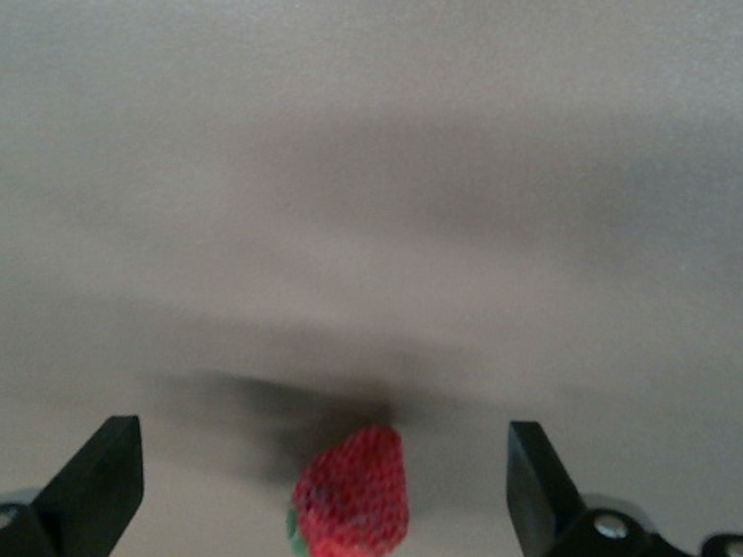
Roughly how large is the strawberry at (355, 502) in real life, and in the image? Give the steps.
Real span ≈ 3.4 cm
Endpoints: (294, 546), (404, 468)
Apparent span = √((404 - 294)² + (546 - 468)²) = 135 px
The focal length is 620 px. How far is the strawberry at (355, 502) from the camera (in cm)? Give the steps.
Depth = focal length · real span / apparent span = 620 · 3.4 / 135 = 15.6 cm
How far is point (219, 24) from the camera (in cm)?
15.1
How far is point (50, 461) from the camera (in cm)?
18.6
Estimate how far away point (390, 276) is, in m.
0.164
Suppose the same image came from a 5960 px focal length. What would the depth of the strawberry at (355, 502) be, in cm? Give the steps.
Depth = focal length · real span / apparent span = 5960 · 3.4 / 135 = 150.1 cm
